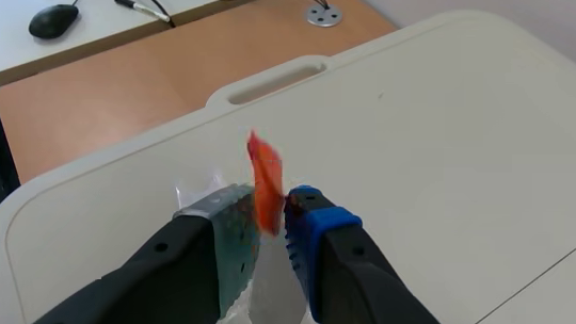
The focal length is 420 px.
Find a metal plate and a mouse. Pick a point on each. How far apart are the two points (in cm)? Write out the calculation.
Metal plate: at (321, 17), depth ≈ 80.9 cm
Mouse: at (51, 22), depth ≈ 74.0 cm
Offset across the image ≈ 48.7 cm
Depth offset = 80.9 - 74.0 = 6.9 cm
Total distance = √(offset across the image² + depth offset²) = √(48.7² + 6.9²) = 49.2 cm
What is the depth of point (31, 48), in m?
0.731
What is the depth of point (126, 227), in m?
0.299
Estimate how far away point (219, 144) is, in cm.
34.3
